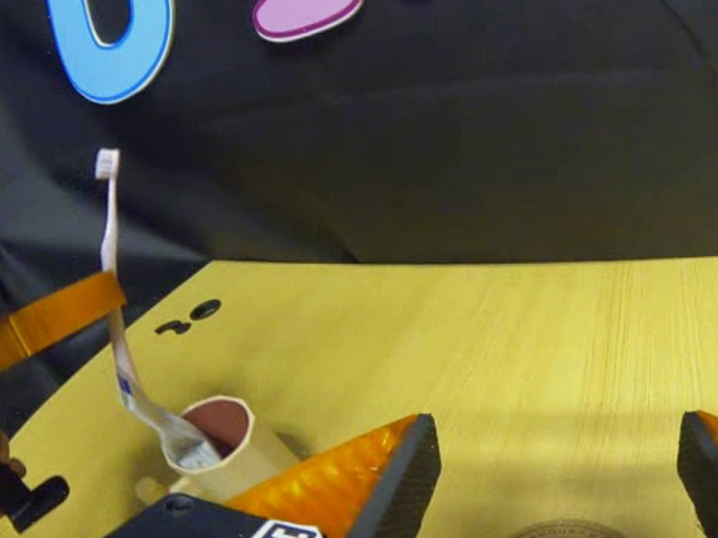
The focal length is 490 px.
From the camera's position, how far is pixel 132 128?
61.6cm

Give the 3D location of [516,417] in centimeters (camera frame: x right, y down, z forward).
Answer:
(11.3, 13.3, 34.5)

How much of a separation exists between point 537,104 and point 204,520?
0.388m

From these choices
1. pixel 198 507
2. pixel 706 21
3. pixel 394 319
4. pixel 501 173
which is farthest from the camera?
pixel 394 319

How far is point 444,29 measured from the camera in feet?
1.108

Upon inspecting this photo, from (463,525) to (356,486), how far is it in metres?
0.211

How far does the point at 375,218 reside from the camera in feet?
1.846

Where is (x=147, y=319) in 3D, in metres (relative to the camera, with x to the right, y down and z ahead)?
(-0.373, 0.104, 0.773)

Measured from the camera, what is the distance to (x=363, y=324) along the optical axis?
551 millimetres

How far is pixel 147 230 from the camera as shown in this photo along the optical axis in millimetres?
828

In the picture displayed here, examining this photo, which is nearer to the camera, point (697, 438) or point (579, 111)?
point (697, 438)

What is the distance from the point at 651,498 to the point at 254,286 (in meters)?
0.623

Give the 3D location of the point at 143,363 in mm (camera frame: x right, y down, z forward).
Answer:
(-322, 154, 635)

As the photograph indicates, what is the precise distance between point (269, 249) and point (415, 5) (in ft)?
1.552

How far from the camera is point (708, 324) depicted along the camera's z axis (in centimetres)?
33.2

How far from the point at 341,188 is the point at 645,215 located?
1.084ft

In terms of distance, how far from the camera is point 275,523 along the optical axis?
3.58 inches

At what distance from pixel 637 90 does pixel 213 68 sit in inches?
16.72

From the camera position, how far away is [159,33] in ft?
1.505

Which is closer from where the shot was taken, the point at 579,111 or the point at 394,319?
the point at 579,111

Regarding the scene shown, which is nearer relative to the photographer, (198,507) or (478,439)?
(198,507)

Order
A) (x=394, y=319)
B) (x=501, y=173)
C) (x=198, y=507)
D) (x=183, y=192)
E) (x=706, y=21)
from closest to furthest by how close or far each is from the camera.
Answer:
1. (x=198, y=507)
2. (x=706, y=21)
3. (x=501, y=173)
4. (x=394, y=319)
5. (x=183, y=192)

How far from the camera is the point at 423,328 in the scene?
50.2 cm
